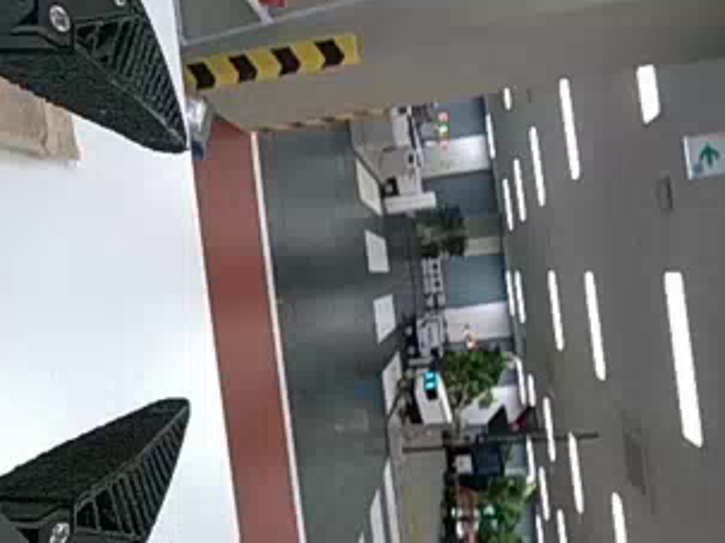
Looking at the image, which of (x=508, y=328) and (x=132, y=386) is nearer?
(x=132, y=386)

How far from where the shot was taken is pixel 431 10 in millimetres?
2051

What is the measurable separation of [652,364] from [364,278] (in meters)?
3.266

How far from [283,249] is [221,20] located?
1595mm

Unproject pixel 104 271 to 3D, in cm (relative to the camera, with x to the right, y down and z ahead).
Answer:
(-20.5, 0.0, 42.3)

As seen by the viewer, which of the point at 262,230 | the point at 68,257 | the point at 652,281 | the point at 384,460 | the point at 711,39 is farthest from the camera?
the point at 384,460

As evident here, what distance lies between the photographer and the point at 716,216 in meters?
3.027

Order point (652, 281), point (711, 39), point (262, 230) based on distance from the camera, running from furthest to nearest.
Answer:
1. point (652, 281)
2. point (262, 230)
3. point (711, 39)

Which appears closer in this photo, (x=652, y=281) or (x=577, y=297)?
(x=652, y=281)

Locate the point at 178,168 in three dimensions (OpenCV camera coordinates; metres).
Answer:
(-0.193, -0.108, 0.556)

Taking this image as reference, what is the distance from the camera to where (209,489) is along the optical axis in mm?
536

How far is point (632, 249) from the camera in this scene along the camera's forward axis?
454.7 centimetres

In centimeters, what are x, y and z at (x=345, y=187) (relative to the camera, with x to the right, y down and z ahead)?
(-18.1, -94.0, 586.3)

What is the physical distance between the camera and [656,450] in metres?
4.493

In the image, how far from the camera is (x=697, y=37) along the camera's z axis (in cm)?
228.7

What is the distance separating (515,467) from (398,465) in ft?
22.955

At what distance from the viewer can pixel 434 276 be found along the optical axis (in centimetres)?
1408.0

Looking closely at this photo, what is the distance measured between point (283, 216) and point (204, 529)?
125.03 inches

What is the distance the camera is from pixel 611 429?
19.177ft

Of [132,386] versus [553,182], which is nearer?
[132,386]

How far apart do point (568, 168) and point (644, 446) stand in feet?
11.423

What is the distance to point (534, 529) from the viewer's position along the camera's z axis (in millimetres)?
12040

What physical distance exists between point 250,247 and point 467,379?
262.94 inches
